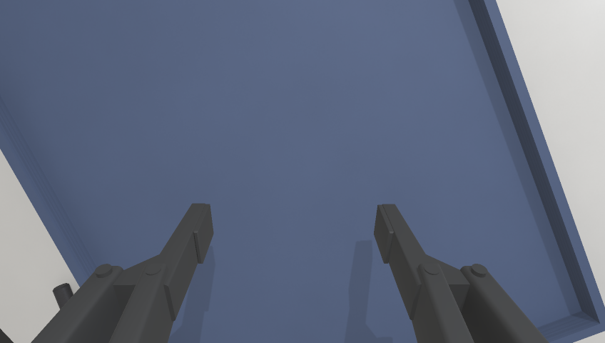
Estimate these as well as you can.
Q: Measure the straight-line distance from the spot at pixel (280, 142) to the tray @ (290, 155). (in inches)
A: 0.3 inches
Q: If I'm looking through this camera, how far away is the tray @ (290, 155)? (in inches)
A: 6.5 inches
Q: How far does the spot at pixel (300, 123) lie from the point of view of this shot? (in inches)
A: 6.4 inches
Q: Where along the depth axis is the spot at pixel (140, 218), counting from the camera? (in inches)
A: 6.8 inches
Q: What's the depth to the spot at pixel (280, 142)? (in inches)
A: 6.5 inches
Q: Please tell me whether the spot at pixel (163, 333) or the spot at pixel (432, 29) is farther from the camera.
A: The spot at pixel (432, 29)
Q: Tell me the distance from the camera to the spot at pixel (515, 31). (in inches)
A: 6.2 inches
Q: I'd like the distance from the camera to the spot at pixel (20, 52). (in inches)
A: 6.4 inches
